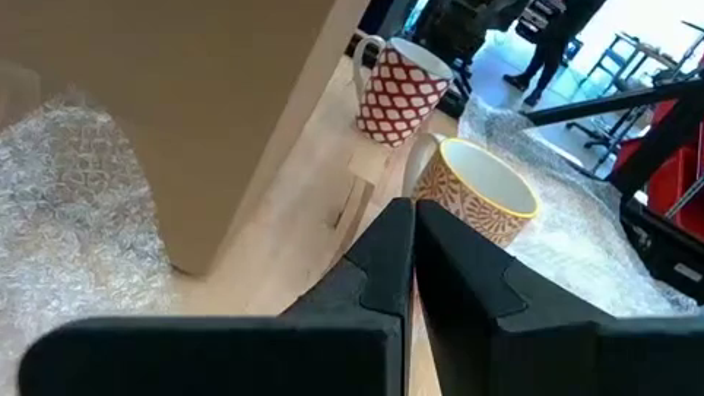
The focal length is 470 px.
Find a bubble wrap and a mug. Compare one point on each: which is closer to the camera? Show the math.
Bubble wrap: pixel (40, 256), depth ≈ 19.0 cm
Mug: pixel (400, 94), depth ≈ 50.2 cm
Comparison: 19.0 < 50.2
Closer to the camera: bubble wrap
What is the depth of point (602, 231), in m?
0.65
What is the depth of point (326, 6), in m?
0.20
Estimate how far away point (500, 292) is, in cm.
6.3
